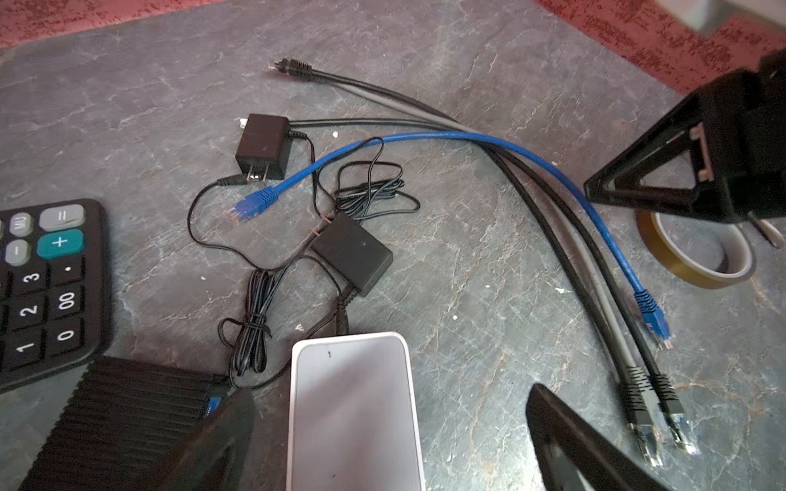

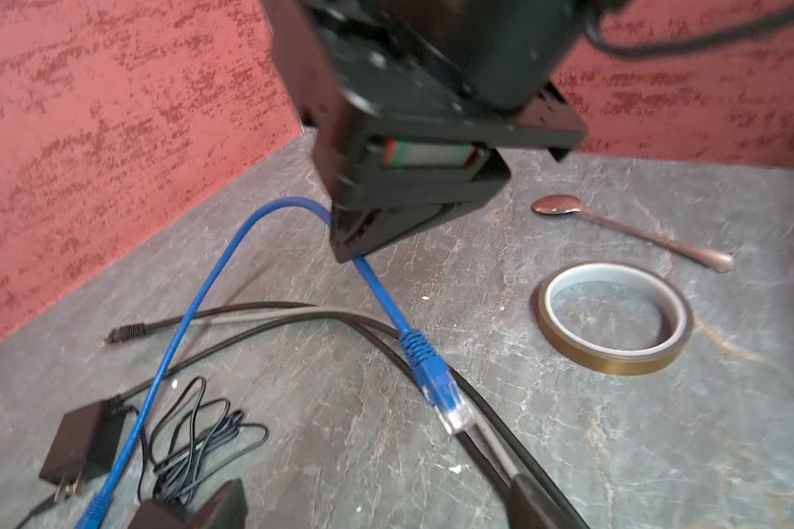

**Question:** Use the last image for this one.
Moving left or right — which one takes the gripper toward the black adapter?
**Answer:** left

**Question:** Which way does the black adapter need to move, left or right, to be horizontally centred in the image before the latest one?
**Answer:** right

